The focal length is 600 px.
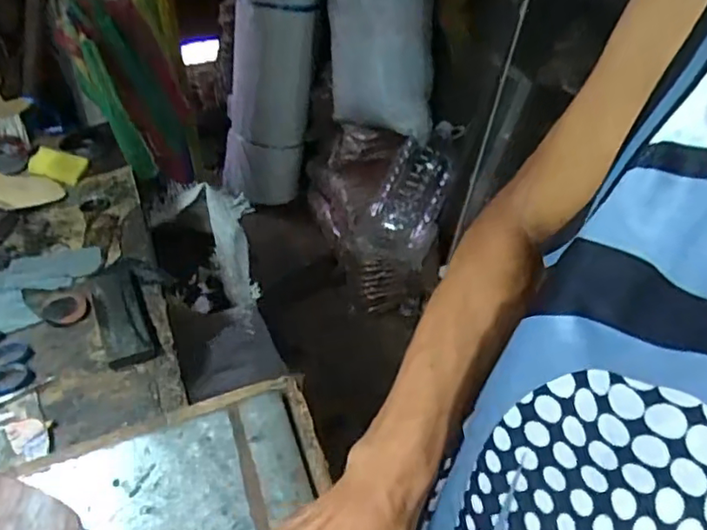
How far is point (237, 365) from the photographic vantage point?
122.0 centimetres

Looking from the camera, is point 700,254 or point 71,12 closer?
point 700,254

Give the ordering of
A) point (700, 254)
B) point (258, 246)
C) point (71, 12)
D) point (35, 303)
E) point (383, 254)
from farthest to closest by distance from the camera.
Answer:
1. point (258, 246)
2. point (383, 254)
3. point (71, 12)
4. point (35, 303)
5. point (700, 254)

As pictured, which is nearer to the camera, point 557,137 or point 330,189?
point 557,137

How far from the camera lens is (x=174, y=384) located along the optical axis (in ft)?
2.10

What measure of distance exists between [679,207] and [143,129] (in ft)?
3.10

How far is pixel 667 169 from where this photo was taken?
0.22 m

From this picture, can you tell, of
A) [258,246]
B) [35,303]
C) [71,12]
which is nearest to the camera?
[35,303]

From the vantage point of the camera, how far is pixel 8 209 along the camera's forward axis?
883 mm

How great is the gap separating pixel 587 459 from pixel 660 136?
0.437 ft

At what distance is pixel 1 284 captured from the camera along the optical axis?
78.1 centimetres

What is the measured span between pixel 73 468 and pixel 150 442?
71 millimetres

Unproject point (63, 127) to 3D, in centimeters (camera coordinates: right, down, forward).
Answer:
(-53.1, -25.2, 107.1)

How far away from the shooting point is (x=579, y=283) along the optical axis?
247 millimetres

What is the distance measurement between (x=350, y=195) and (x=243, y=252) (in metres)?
0.83

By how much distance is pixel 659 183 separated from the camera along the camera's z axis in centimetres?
22.3

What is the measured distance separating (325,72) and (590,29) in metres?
1.14

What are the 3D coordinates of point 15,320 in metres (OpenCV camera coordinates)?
(-0.412, 0.067, 0.712)

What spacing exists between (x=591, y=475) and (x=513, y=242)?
192 millimetres

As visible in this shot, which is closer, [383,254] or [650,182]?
[650,182]

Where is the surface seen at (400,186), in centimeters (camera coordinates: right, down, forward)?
(13.6, -23.1, 176.2)

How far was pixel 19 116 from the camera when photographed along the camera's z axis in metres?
1.01

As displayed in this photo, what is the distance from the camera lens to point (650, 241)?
8.77 inches
